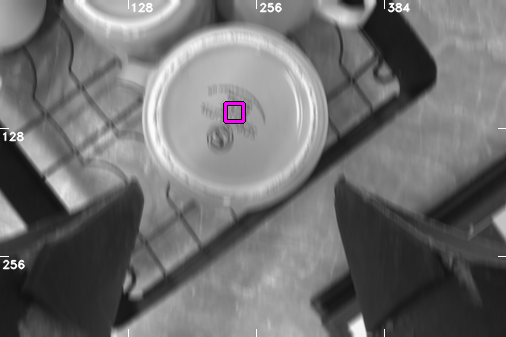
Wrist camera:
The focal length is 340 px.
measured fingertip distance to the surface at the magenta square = 3.5 centimetres
